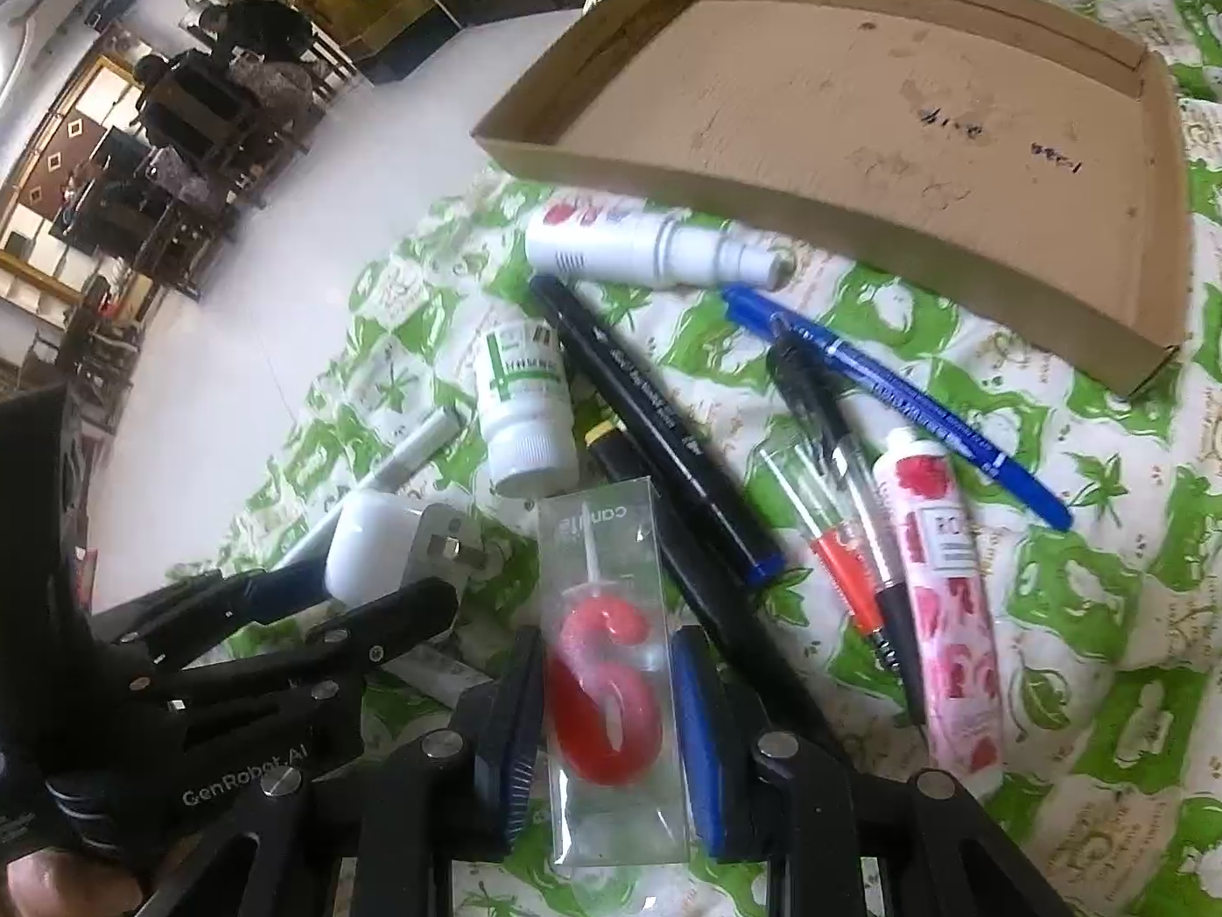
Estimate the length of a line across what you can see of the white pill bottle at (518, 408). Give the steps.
Real span ~ 3.2 cm
Opposite edges: (478, 416), (570, 399)
Apparent span = sqrt((570 - 478)**2 + (416 - 399)**2) = 94 px
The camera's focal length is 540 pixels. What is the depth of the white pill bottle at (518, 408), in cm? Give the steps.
Distance = focal length * real span / apparent span = 540 * 3.2 / 94 = 18.4 cm
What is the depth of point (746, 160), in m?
0.18
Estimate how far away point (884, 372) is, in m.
0.15
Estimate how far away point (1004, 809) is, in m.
0.10
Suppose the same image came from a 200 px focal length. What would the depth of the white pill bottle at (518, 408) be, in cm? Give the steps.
Distance = focal length * real span / apparent span = 200 * 3.2 / 94 = 6.8 cm
